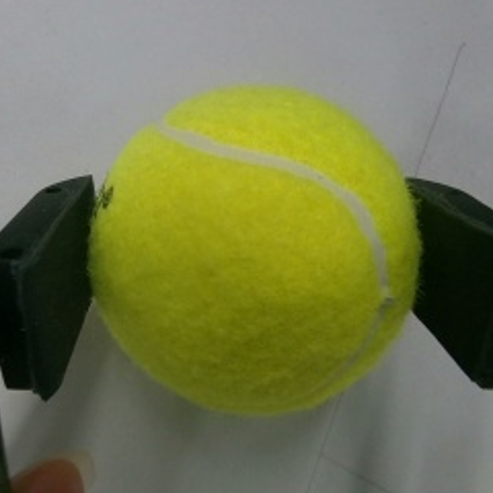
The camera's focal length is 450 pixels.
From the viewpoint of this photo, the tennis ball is 0.061 m away.
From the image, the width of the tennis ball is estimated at 0.054 m.
